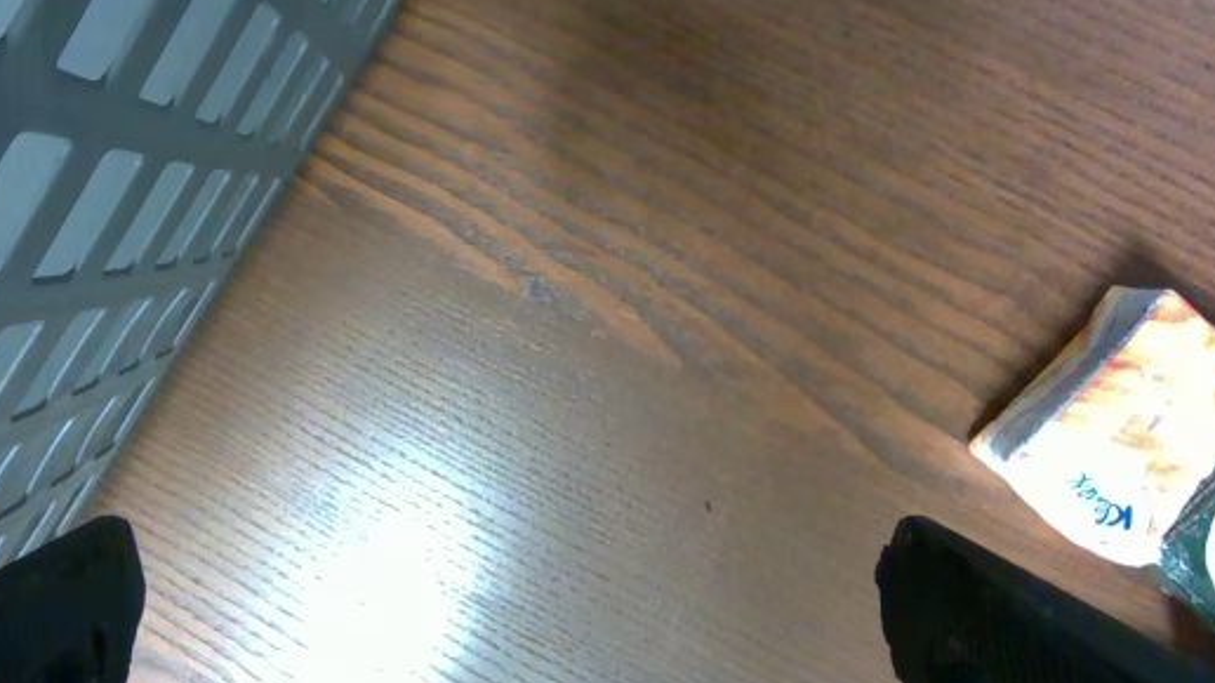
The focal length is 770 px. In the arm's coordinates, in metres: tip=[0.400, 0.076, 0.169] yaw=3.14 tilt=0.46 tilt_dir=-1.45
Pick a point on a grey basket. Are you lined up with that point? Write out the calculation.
Grey basket: pixel (60, 45)
Where the gripper would land: (528, 387)
Offset right in the picture ~ -0.060 m
Offset up in the picture ~ 0.067 m
Picture right, in the arm's axes = (cos(yaw), sin(yaw)) = (cos(3.14), sin(3.14)) = (-1.000, 0.002)
Picture up, in the arm's axes = (-sin(yaw), cos(yaw)) = (-0.002, -1.000)
Move = offset right * picture right + offset up * picture up = -0.060 * (-1.000, 0.002) + 0.067 * (-0.002, -1.000) = (0.060, -0.067) m
Target = tip + move = (0.400, 0.076) + (0.060, -0.067) = (0.460, 0.009) m
Length of the move = sqrt(0.060**2 + (-0.067)**2) = 0.090 m
Lined up (within 0.02 m)? 0.090 >= 0.02, so no
